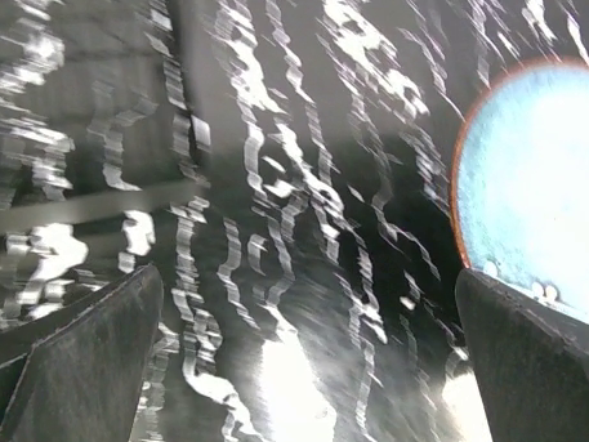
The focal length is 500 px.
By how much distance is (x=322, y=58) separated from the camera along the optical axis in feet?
1.422

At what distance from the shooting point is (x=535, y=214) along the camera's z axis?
0.974 feet

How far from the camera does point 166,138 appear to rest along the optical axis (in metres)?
0.383

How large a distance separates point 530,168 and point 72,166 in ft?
1.012

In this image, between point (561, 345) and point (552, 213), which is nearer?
point (561, 345)

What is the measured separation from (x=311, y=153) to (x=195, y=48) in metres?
0.127

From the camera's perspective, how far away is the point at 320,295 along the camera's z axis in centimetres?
37.6

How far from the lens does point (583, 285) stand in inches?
11.58

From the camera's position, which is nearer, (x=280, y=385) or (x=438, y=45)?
(x=280, y=385)

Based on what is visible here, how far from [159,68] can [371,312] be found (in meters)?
0.251

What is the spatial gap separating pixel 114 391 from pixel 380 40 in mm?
412

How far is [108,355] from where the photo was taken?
111mm

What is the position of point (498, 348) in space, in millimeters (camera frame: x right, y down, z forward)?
(47, 30, 114)

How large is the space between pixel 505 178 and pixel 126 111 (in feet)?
0.897

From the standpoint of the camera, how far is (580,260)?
29.9 cm

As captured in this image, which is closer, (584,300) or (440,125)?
(584,300)

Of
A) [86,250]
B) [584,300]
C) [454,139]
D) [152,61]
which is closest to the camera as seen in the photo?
[584,300]

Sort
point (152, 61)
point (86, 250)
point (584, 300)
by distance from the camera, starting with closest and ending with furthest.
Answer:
point (584, 300) → point (86, 250) → point (152, 61)

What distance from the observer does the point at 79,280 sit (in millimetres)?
343

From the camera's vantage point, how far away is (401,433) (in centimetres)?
36.1

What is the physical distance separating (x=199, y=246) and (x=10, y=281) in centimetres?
12.2

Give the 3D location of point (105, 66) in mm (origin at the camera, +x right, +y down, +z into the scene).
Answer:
(-145, -118, 388)

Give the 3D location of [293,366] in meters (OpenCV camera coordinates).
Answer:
(-0.001, 0.103, 0.358)
